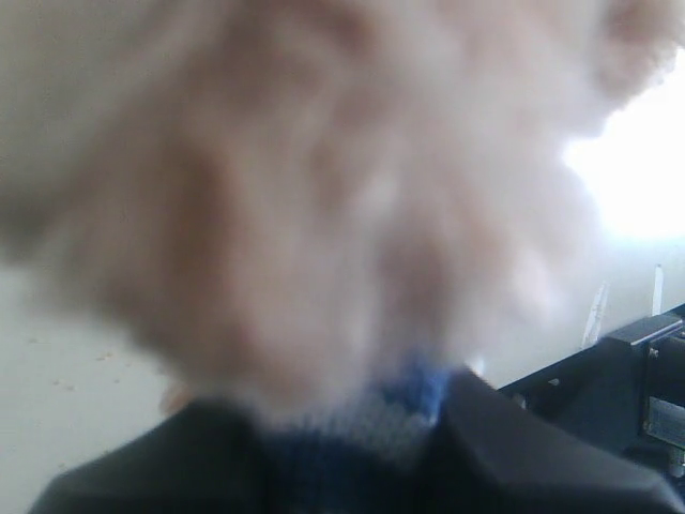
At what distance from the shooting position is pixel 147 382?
0.227m

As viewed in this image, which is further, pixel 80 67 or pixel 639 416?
pixel 639 416

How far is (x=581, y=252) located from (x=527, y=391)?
4.94 inches

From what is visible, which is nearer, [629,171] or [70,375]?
[70,375]

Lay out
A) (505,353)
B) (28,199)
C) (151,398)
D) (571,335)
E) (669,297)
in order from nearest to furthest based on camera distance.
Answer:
(28,199) → (151,398) → (505,353) → (571,335) → (669,297)

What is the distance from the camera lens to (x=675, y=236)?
1.866ft

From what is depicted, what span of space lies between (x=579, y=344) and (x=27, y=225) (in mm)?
439

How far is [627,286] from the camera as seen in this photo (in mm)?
512

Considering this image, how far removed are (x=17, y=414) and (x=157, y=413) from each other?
2.12 inches

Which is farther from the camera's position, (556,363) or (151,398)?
(556,363)

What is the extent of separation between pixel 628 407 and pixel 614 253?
146 millimetres

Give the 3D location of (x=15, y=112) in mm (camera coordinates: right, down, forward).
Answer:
(-116, -43, 189)

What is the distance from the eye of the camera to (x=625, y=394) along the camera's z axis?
49.2cm

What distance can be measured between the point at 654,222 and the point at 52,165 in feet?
1.768

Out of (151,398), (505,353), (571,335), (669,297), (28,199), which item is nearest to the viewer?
(28,199)

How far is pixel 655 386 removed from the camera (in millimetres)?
490

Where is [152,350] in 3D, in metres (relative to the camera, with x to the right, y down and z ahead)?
(-0.080, 0.050, 0.225)

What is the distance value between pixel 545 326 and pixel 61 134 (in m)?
0.373

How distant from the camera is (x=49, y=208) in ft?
0.609

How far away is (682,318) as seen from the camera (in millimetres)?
548

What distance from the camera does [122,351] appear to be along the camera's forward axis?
0.219m

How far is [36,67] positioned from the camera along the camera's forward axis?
19.1 centimetres

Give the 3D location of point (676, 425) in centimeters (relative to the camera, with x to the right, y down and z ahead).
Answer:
(30.6, 17.5, 48.3)
